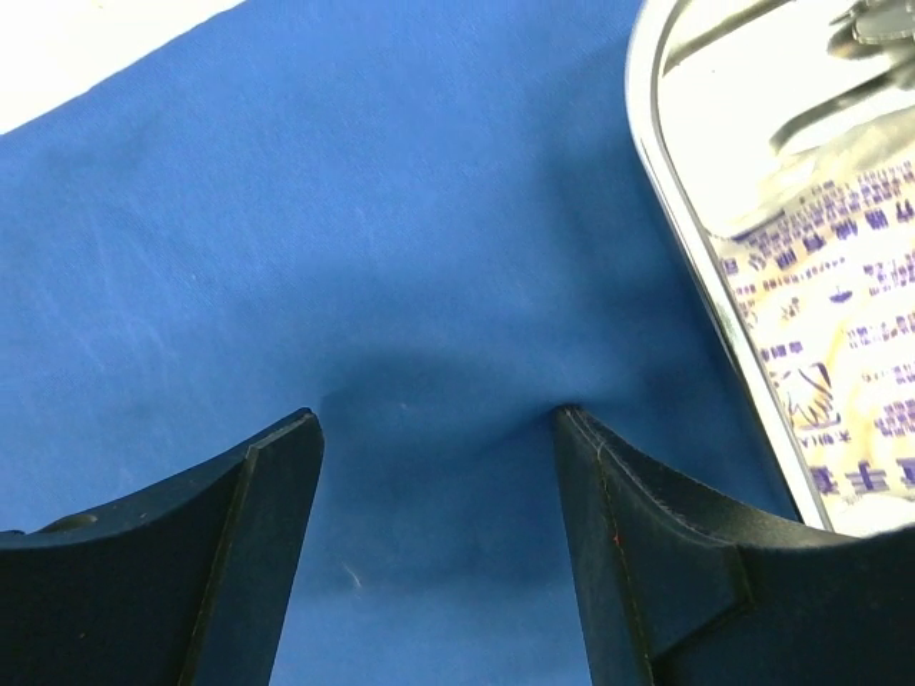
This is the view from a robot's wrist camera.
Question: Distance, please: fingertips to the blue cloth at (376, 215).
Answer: That's about 2 in.

